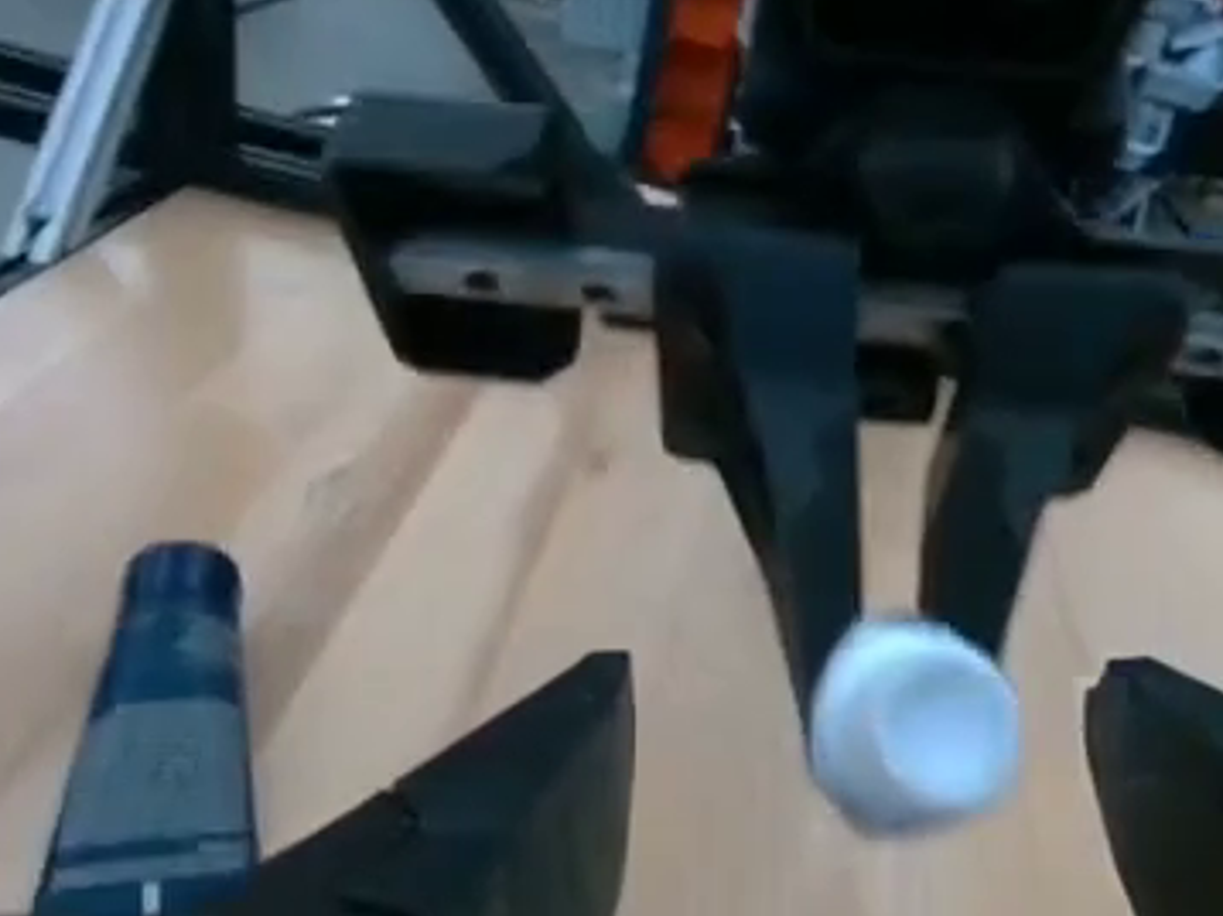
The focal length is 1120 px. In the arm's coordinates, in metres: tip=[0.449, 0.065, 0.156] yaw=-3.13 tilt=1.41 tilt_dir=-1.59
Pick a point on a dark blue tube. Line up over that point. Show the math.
Dark blue tube: at (155, 828)
Where the gripper would land: (863, 701)
Error right in the image ≈ -0.114 m
Error up in the image ≈ 0.088 m, ignoring height (the point only appears below the landing spot because of the viewpoint)
Image right, in the arm's axes = (cos(yaw), sin(yaw)) = (cos(-3.13), sin(-3.13)) = (-1.000, -0.012)
Image up, in the arm's axes = (-sin(yaw), cos(yaw)) = (0.012, -1.000)
Move = error right × image right + error up × image up = -0.114 × (-1.000, -0.012) + 0.088 × (0.012, -1.000) = (0.115, -0.087) m
Goal = tip + move = (0.449, 0.065) + (0.115, -0.087) = (0.564, -0.022) m
Length of the move = √(0.115² + (-0.087)²) = 0.144 m
Already lined up (within 0.02 m)? 0.144 ≥ 0.02, so no
